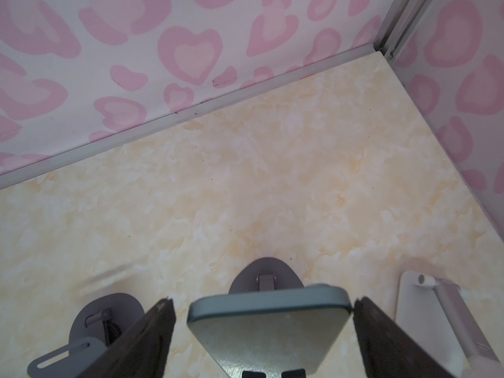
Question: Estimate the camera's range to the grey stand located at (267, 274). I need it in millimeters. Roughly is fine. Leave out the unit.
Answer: 226

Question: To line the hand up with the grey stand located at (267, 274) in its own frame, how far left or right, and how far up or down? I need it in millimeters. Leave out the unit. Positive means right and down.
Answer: 7, 90

